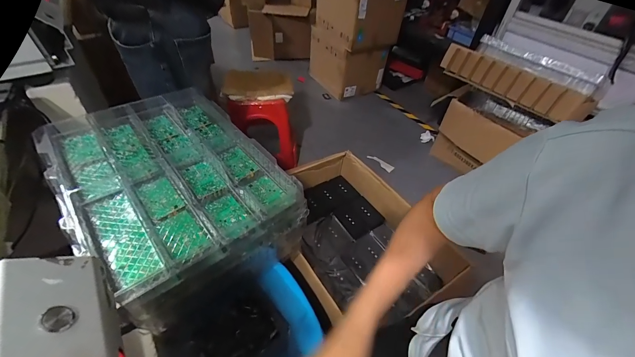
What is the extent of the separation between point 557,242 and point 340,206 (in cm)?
85.9

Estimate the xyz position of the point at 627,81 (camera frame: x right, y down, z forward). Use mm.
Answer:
(1172, -367, 1051)

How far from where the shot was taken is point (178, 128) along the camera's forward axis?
0.682 metres

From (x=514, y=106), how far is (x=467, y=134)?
0.231m

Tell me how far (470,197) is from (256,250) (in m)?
0.418

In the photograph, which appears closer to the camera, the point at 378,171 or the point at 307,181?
the point at 307,181

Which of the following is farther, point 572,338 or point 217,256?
point 217,256

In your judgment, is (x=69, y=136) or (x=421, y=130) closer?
(x=69, y=136)

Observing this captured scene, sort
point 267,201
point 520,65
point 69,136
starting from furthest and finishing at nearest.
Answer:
point 520,65 → point 69,136 → point 267,201

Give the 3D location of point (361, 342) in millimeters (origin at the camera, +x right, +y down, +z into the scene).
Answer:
(52, 192, 325)

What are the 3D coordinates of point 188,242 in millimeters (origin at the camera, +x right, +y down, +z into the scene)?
(-224, 111, 482)

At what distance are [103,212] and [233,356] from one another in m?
0.356

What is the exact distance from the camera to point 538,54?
1.046 m

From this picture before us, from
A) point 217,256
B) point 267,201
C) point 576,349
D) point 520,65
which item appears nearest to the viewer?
point 576,349

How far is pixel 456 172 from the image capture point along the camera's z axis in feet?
4.825

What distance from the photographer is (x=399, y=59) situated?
1814 millimetres

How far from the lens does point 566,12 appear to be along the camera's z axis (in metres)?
1.168

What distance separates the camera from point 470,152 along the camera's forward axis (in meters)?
1.321

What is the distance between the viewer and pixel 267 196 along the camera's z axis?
22.30 inches

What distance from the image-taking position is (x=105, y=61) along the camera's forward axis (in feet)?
3.469

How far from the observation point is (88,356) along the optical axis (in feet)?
0.687

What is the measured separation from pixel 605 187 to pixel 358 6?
1353 mm

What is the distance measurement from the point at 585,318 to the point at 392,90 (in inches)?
74.23
